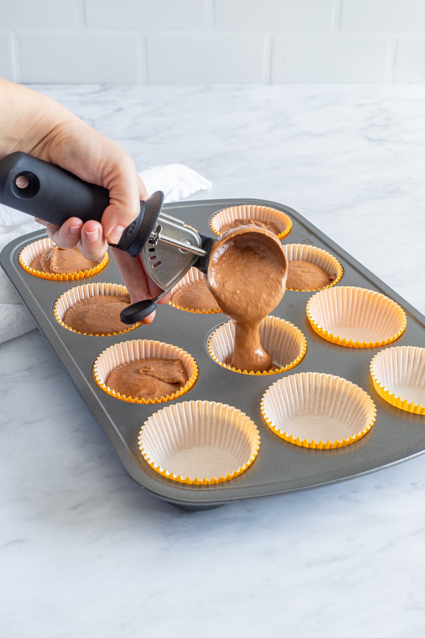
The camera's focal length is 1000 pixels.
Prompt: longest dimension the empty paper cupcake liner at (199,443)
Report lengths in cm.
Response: 7.0 centimetres

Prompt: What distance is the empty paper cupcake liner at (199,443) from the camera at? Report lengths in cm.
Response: 59.3 centimetres

